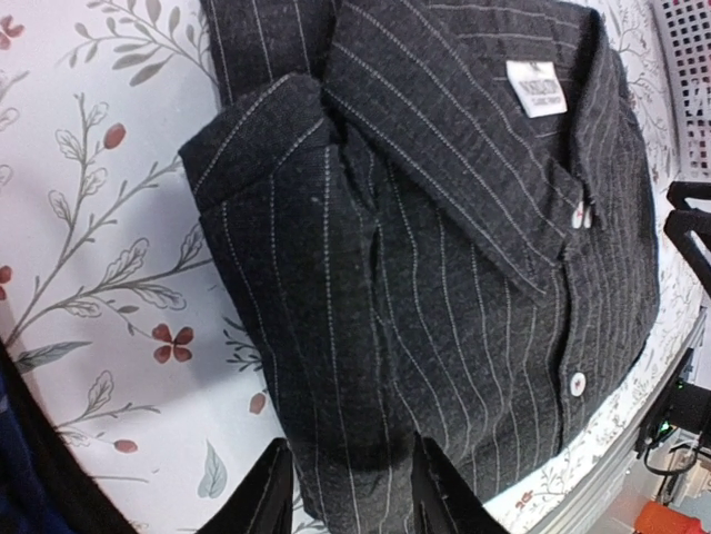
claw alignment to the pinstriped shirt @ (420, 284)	Right by 2.0 centimeters and up by 3.3 centimeters
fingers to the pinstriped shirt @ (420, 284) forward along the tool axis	3.6 centimeters
